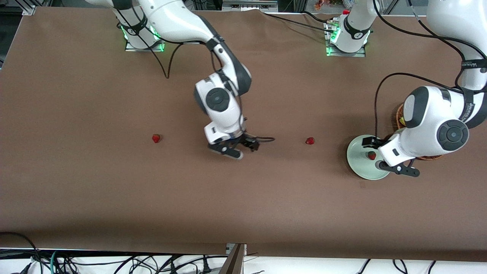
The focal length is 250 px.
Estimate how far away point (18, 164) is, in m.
1.073
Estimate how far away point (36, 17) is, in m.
1.321
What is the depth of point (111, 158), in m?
1.079
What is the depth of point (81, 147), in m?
1.095
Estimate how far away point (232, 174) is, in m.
1.054
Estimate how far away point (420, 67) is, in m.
1.224
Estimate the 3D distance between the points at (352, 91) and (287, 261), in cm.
81.3
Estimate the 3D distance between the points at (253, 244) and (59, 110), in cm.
106.5
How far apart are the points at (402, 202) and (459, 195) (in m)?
0.243
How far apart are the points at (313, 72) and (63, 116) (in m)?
1.193
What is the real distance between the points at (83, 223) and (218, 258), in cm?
56.0
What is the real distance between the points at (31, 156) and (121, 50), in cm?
63.3
